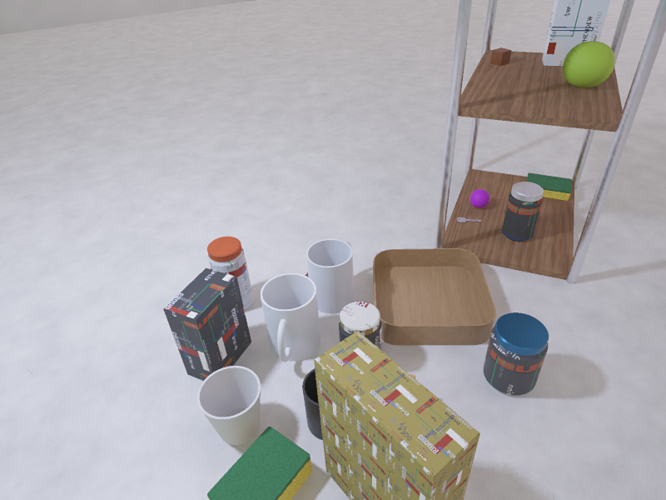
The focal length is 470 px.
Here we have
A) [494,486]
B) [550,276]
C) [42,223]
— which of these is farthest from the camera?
[42,223]

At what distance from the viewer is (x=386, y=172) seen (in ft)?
4.094

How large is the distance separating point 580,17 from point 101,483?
3.566 ft

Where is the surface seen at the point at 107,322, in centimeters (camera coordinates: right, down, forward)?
(-40.7, 13.2, 84.4)

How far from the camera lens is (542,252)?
3.032 feet

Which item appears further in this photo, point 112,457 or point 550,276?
point 550,276

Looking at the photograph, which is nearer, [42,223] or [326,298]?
[326,298]

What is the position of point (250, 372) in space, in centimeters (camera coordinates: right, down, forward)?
(-11.4, 16.9, 64.2)

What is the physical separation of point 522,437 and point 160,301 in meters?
0.654

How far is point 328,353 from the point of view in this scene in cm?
47.7

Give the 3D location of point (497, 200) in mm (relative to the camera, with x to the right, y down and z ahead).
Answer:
(382, -115, 1086)

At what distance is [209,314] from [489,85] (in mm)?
634

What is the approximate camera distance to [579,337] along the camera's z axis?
0.765 m

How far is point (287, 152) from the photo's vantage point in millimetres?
1371

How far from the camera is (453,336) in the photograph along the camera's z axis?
2.465 feet

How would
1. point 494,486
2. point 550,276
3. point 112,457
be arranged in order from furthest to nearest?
point 550,276
point 112,457
point 494,486

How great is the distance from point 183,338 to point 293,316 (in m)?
0.162

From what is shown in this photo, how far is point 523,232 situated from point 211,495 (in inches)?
28.60

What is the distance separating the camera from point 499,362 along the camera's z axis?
0.656m

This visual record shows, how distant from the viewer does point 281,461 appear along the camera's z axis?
579 mm

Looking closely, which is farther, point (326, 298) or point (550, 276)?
point (550, 276)

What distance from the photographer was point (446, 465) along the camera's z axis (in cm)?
37.9

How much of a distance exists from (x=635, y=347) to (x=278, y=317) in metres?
0.569
